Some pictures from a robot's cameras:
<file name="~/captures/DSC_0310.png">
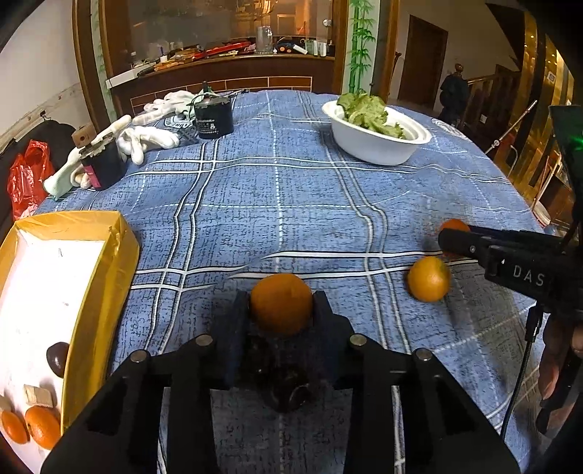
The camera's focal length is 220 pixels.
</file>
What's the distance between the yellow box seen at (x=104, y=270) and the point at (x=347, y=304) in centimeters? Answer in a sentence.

In the real scene, the yellow box seen at (x=104, y=270) and the point at (x=347, y=304) are separated by 16.2 cm, point to point.

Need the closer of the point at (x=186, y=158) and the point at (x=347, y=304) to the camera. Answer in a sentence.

Of the point at (x=186, y=158) and the point at (x=347, y=304), the lower depth value goes to the point at (x=347, y=304).

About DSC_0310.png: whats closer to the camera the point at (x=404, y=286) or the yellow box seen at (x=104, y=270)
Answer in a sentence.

Looking at the point at (x=404, y=286) and the yellow box seen at (x=104, y=270), what sits nearer the lens is the yellow box seen at (x=104, y=270).

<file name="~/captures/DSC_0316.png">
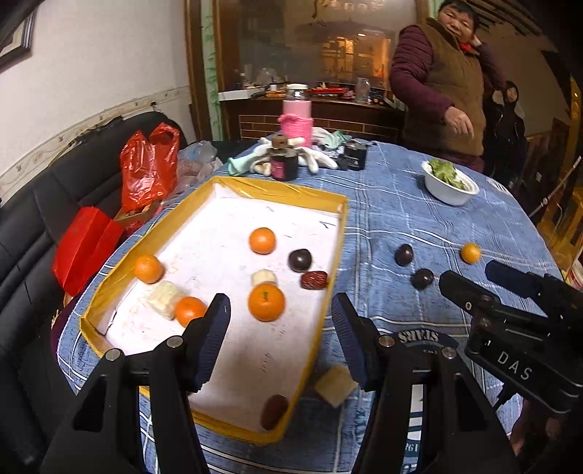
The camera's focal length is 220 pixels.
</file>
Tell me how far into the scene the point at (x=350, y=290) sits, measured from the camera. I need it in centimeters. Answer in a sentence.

The range from the camera to the point at (x=350, y=290) is 22.7 cm.

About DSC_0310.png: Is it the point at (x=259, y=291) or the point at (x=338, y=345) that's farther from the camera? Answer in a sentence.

Ranking the point at (x=259, y=291) and the point at (x=338, y=345) by depth, the farther comes out as the point at (x=259, y=291).

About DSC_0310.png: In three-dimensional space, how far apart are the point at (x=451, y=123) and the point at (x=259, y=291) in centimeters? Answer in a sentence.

As the crow flies, the point at (x=451, y=123) to the point at (x=259, y=291) is 335.1 cm.

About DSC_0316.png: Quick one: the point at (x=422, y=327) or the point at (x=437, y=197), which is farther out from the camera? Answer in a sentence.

Comparing how far the point at (x=437, y=197) and the point at (x=422, y=327) are from the camera, the farther is the point at (x=437, y=197).

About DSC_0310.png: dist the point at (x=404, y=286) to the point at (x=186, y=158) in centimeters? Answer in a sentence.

The actual distance between the point at (x=404, y=286) and the point at (x=186, y=158) is close to 26.3 cm.

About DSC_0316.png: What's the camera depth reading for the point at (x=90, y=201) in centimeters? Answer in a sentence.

The depth at the point at (x=90, y=201) is 74.8 cm.

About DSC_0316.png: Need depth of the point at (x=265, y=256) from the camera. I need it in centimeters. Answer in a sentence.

The camera is separated from the point at (x=265, y=256) by 27.9 cm.

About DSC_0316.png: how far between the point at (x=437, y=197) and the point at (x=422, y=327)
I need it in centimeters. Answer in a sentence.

The actual distance between the point at (x=437, y=197) and the point at (x=422, y=327) is close to 32.6 cm.

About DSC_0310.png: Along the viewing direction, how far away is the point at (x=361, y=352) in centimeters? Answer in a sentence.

The point at (x=361, y=352) appears at a camera distance of 6.9 cm.

